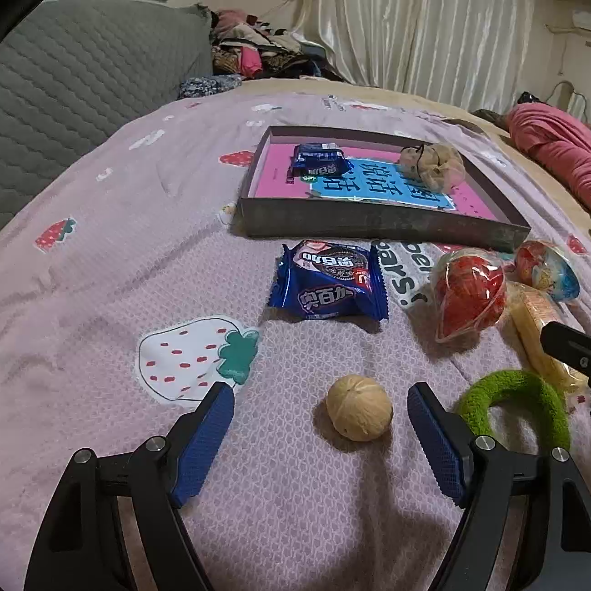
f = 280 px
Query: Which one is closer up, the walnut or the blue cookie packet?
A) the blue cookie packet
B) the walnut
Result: B
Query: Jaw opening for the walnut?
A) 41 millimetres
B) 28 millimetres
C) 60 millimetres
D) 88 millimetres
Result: B
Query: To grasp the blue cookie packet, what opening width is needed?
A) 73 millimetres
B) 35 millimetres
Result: A
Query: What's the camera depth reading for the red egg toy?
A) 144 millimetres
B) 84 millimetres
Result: A
